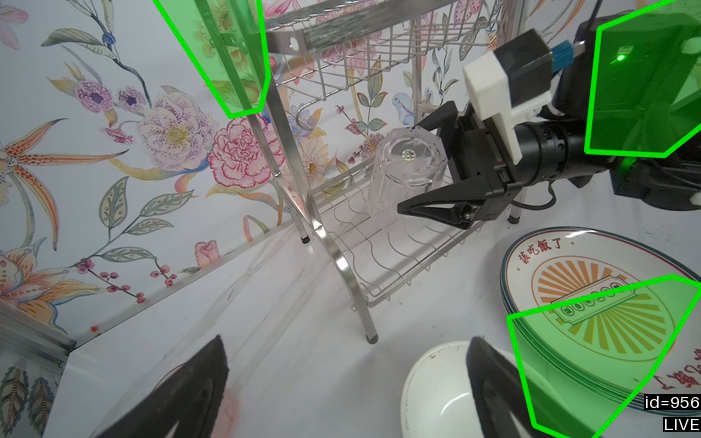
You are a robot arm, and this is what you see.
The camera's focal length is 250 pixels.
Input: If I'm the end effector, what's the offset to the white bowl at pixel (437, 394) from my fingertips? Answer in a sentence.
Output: The TCP reaches the white bowl at pixel (437, 394) after a tool-frame translation of 8.4cm to the right, 15.2cm down and 6.9cm forward.
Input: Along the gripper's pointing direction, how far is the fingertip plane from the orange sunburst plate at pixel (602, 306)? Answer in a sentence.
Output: Along where the gripper points, the separation between its tips and the orange sunburst plate at pixel (602, 306) is 14.6cm.
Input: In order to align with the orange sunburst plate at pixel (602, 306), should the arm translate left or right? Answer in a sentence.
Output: To grasp the orange sunburst plate at pixel (602, 306), the jaws have to slide right.
